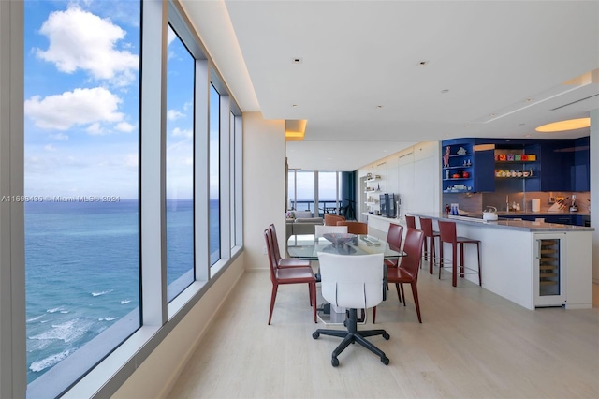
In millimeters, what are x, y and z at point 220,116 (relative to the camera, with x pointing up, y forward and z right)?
(1202, 4188, -1147)

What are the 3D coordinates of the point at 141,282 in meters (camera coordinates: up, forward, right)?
(-0.57, 1.97, -1.08)

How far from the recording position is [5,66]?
0.91 m

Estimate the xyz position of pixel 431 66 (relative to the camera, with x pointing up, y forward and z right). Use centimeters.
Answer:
(125, 272, 125)

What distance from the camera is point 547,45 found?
2.34 meters

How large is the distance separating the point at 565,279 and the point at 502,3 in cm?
333

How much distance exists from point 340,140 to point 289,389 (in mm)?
5303

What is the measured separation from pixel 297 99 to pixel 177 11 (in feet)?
5.67

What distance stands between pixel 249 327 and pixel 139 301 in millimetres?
1282

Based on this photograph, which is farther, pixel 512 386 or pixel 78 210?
pixel 512 386

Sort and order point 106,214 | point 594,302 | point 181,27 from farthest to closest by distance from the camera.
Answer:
point 594,302 > point 181,27 > point 106,214

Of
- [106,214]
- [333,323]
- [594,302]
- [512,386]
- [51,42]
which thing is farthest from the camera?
[594,302]

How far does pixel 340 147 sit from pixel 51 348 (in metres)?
7.54

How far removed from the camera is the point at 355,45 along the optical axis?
2.35 m

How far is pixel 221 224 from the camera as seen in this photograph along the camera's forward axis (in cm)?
416

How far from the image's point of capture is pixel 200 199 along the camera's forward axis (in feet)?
10.0

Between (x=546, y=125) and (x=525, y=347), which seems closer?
(x=525, y=347)

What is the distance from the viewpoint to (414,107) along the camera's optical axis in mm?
3980

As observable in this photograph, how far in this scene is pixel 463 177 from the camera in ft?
21.8

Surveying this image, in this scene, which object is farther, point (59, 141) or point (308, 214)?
point (308, 214)

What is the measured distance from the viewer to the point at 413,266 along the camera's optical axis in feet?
10.3

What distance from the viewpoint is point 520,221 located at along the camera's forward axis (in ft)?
14.4

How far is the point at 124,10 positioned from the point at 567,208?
873 centimetres
